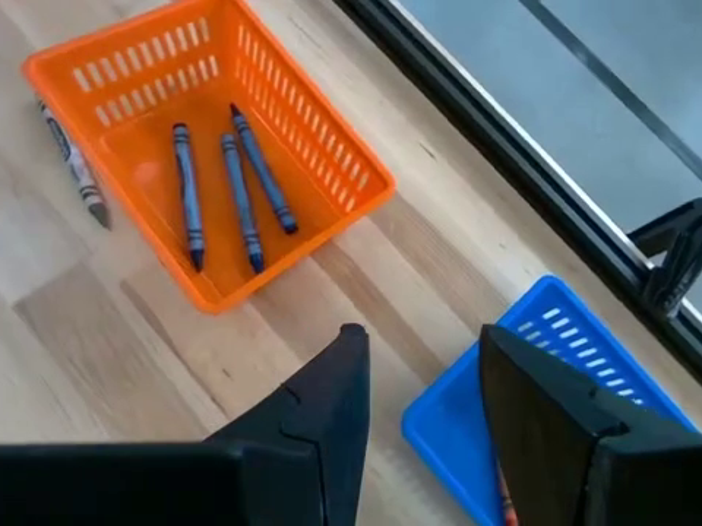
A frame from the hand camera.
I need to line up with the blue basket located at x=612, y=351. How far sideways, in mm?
right 106 millimeters

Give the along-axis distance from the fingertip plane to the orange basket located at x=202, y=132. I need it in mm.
199 millimeters

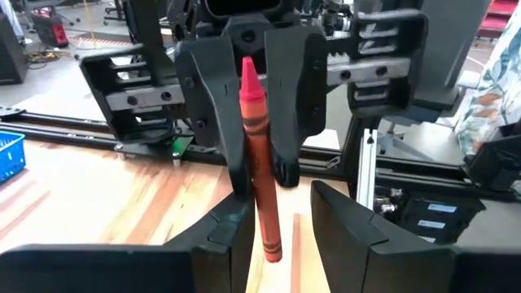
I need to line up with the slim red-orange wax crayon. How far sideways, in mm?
left 11 millimeters

